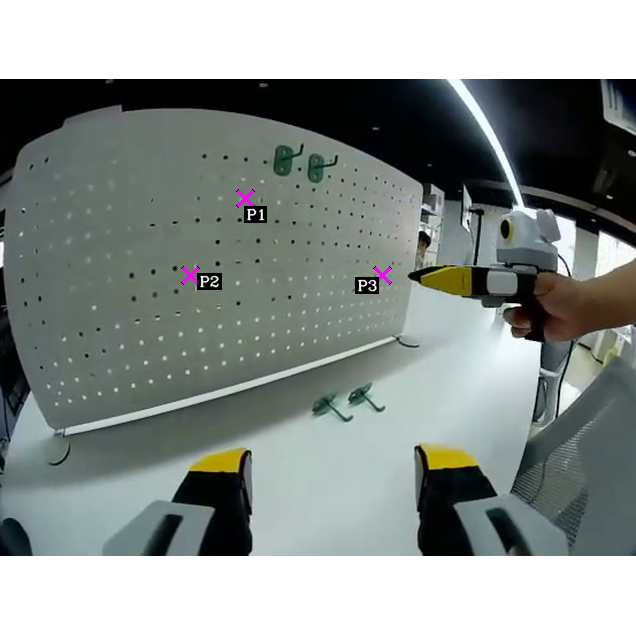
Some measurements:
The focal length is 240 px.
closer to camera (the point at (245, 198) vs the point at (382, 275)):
point at (245, 198)
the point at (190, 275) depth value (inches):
9.7
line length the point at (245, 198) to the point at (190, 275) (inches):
4.3
